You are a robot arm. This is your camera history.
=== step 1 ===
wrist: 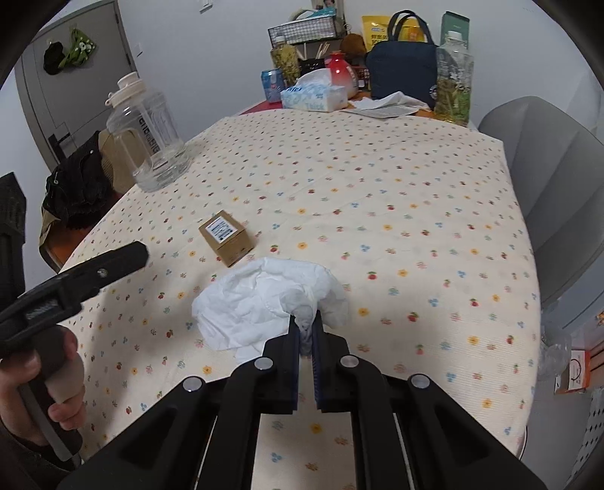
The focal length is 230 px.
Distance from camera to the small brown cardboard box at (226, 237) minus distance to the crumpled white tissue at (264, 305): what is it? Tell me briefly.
I'd say 5.4cm.

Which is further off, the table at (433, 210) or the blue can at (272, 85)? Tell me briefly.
The blue can is farther.

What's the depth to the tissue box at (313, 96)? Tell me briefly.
About 41.5cm.

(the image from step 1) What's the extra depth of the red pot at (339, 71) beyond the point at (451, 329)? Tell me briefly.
Roughly 30.9cm.

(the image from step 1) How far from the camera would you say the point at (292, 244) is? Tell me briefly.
Its depth is about 21.0cm.

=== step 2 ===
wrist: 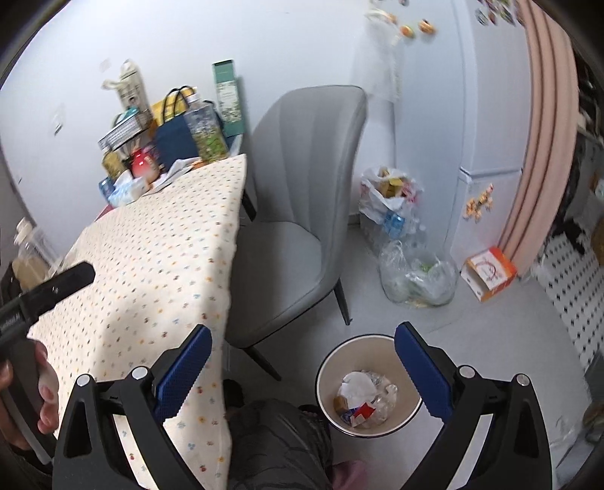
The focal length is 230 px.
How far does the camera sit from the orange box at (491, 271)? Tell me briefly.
It's about 85.0cm away.

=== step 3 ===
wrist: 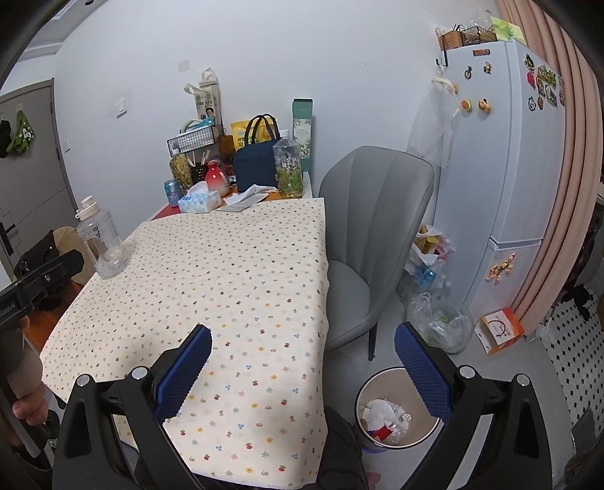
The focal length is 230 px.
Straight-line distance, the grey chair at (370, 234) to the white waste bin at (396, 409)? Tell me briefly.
63.6cm or so.

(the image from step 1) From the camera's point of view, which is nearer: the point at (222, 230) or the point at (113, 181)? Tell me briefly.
That would be the point at (222, 230).

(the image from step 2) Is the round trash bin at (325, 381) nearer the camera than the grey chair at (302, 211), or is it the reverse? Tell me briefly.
The round trash bin, I think.

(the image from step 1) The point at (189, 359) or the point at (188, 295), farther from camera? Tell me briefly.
The point at (188, 295).

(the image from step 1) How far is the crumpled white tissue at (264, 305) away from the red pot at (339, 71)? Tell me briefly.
Around 60.8cm, point to point.

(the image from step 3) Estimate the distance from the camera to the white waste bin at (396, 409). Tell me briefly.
Roughly 63.1cm from the viewpoint.

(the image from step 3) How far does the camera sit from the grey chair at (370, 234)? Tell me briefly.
The camera is 78.4cm from the grey chair at (370, 234).

